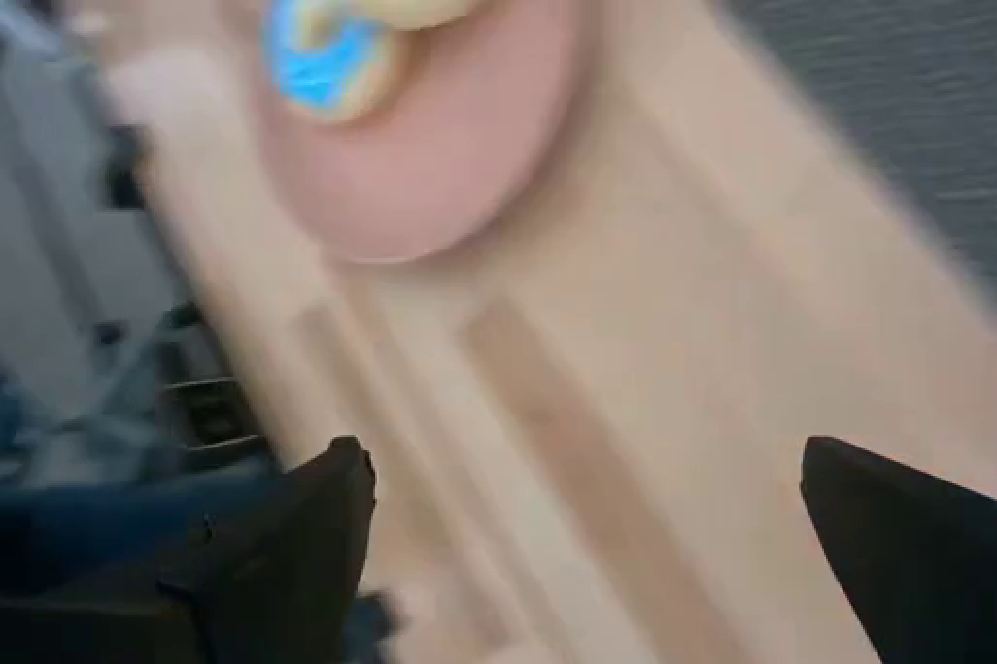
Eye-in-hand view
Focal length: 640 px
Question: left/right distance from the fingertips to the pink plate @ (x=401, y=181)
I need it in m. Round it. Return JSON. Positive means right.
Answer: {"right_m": -0.07}

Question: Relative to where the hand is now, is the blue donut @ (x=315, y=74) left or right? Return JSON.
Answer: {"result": "left"}

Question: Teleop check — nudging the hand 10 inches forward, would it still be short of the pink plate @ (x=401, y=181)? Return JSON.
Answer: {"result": false}

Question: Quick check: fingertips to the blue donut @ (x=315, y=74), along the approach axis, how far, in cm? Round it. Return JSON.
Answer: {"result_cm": 23}

